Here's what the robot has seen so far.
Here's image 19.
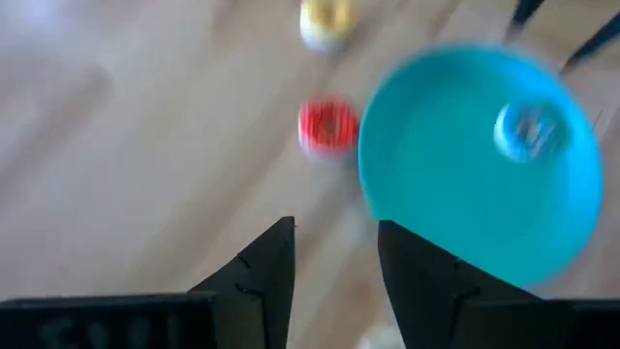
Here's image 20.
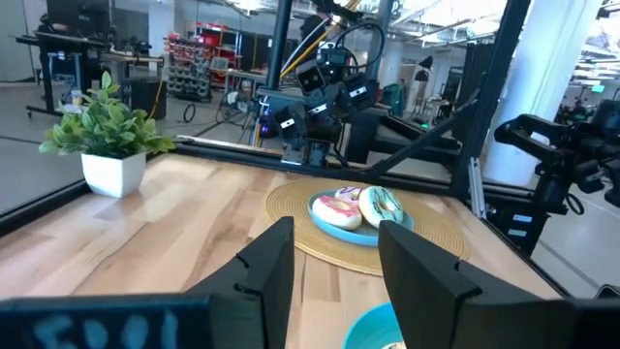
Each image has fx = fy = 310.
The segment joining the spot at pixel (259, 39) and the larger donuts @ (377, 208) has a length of 4.524 metres.
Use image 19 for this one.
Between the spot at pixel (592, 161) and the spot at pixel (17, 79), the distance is 0.503 metres.
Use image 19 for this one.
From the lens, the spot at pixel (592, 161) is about 0.276 metres away.
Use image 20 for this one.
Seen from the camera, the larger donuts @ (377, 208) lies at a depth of 0.548 metres.
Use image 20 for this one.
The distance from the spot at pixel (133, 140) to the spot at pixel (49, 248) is 0.195 metres.
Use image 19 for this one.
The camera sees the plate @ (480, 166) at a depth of 0.295 metres.
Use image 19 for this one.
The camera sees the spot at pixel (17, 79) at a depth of 0.263 metres.
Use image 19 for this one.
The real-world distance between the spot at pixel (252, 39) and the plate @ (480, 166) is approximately 0.248 metres.
